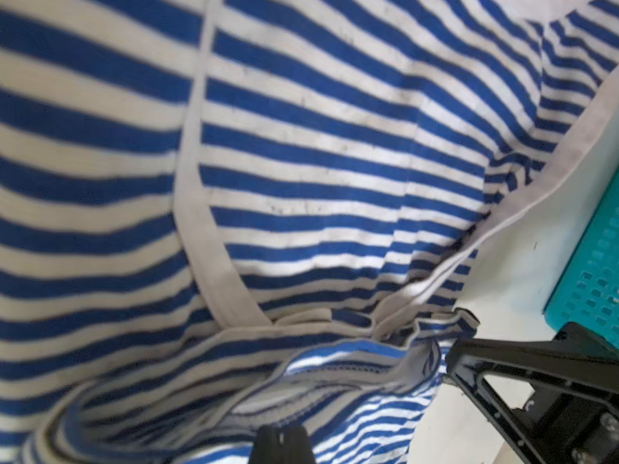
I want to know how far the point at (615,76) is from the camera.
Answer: 200mm
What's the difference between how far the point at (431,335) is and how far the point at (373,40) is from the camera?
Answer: 80mm
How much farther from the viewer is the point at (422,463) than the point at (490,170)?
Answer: 161mm
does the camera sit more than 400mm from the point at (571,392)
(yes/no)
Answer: No
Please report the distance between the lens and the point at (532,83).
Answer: 173mm
